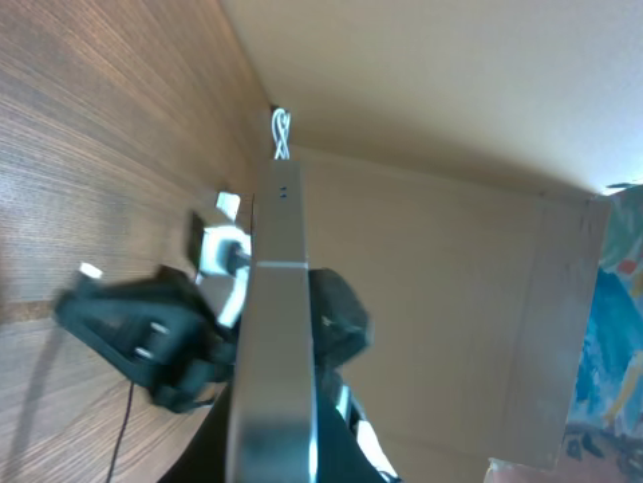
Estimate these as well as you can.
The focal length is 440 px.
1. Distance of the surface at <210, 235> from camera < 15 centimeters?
No
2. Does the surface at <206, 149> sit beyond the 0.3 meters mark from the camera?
Yes
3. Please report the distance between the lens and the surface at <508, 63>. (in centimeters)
56.5 centimeters
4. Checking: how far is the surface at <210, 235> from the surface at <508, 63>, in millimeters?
465 millimeters
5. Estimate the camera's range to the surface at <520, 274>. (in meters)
1.070 meters
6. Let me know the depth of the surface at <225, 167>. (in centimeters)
69.0 centimeters
